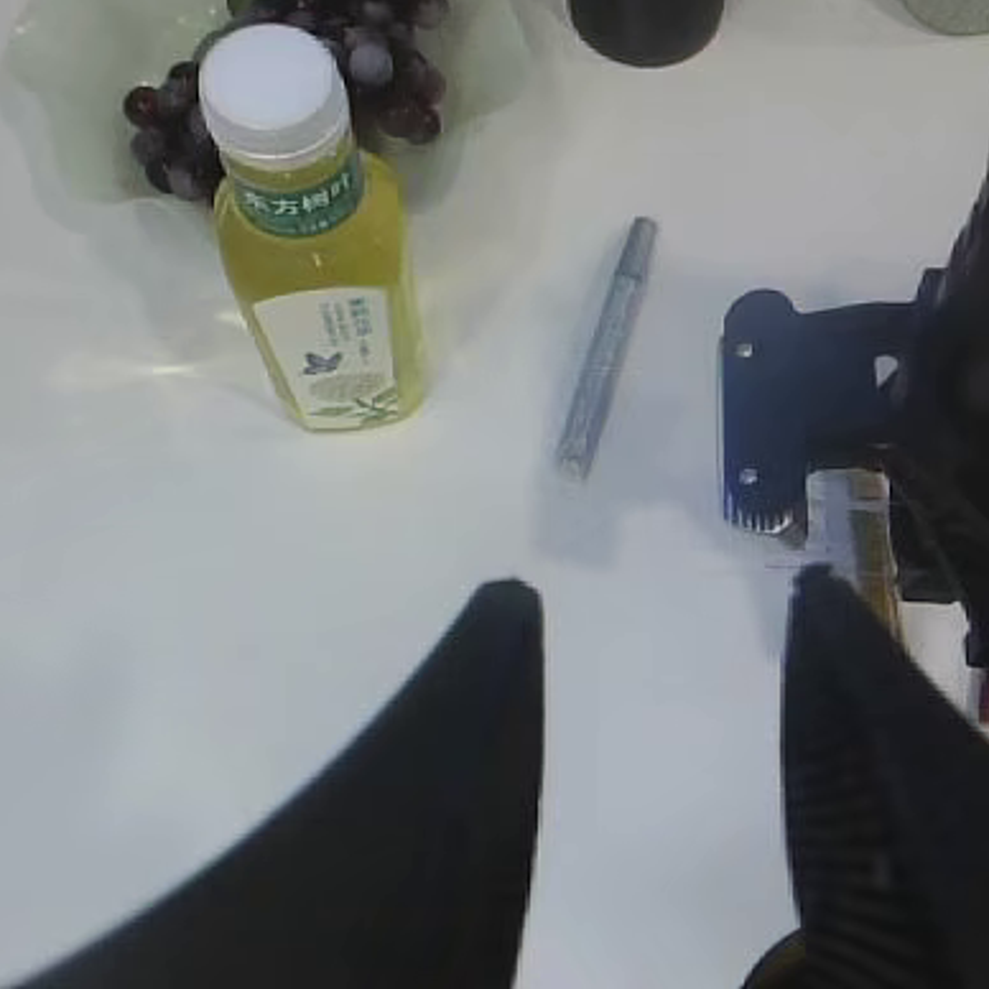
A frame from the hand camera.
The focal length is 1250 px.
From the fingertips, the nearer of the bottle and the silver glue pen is the bottle.
